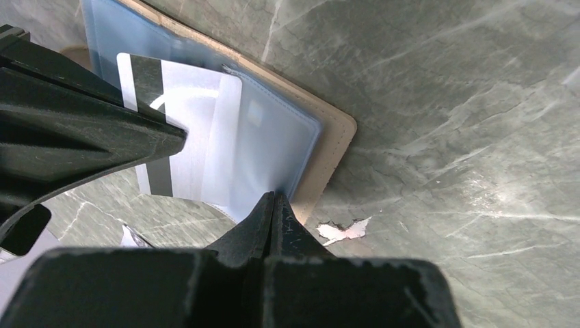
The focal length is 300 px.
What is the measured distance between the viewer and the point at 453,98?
3.71 inches

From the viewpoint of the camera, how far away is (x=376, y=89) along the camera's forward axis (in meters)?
0.11

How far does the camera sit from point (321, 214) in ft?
0.50

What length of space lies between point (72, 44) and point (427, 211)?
233 millimetres

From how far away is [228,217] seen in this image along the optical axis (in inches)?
7.99

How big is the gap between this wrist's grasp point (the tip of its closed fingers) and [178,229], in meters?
0.14

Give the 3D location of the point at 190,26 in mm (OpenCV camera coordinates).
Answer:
(-45, -64, 134)

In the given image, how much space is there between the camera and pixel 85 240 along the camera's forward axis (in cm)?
45.3

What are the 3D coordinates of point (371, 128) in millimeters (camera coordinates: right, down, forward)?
(32, -14, 114)

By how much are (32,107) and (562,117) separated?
0.18 m

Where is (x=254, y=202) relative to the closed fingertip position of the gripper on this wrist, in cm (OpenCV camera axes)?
(-1.3, 0.3, 1.5)

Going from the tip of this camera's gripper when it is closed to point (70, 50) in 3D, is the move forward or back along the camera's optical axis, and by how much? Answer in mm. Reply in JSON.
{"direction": "forward", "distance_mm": 40}

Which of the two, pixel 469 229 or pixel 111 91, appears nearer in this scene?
pixel 469 229

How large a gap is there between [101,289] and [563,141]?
116mm

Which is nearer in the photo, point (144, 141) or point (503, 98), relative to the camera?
point (503, 98)

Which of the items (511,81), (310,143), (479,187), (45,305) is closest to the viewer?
(45,305)

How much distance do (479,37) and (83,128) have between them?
0.513 feet

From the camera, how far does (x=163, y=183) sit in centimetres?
17.2

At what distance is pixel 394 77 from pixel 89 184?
1.094 feet

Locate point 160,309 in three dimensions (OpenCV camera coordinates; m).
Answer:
(-0.013, 0.015, 0.030)

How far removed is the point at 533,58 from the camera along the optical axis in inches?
3.12

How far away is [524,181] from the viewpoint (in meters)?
0.10

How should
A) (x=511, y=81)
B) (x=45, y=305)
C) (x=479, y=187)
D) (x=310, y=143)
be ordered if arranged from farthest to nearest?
(x=310, y=143), (x=479, y=187), (x=511, y=81), (x=45, y=305)

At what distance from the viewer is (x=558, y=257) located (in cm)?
10.3

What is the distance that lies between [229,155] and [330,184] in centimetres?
5.5

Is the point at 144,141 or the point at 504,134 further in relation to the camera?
the point at 144,141

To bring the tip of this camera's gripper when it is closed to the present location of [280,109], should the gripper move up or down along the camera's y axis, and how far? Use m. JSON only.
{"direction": "up", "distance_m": 0.041}
